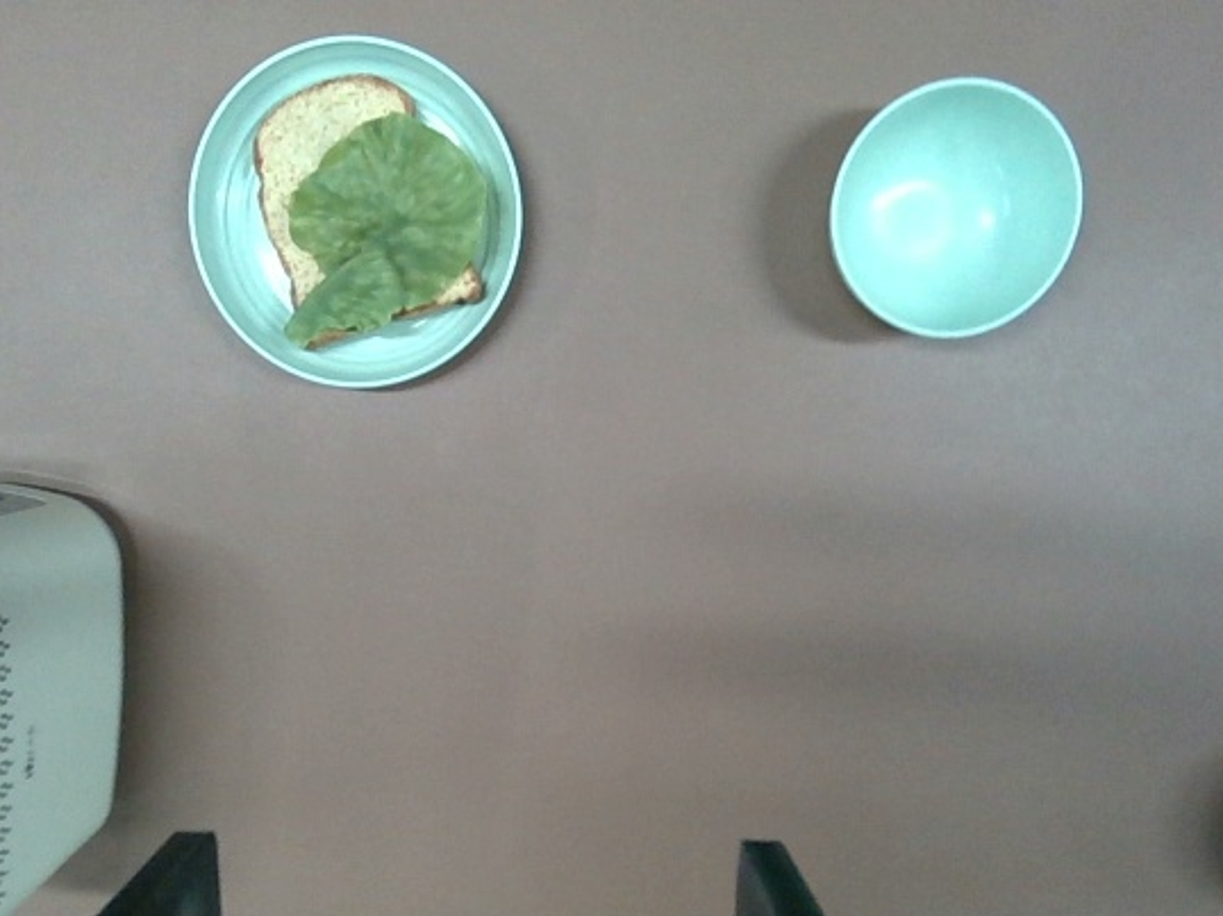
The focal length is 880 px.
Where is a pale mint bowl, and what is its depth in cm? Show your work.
Location: (958, 205)
Endpoints: (847, 152), (1066, 262)
Size in pixels = √((1066 − 847)² + (262 − 152)²) = 245 px
True size ≈ 13.6 cm
Distance from the camera = focal length × true size ÷ size in pixels = 880 × 13.6 ÷ 245 = 48.8 cm
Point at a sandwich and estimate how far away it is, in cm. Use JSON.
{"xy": [360, 219], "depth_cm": 51.3}
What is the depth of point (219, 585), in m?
0.592
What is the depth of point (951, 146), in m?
0.509
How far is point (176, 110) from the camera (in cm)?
53.7
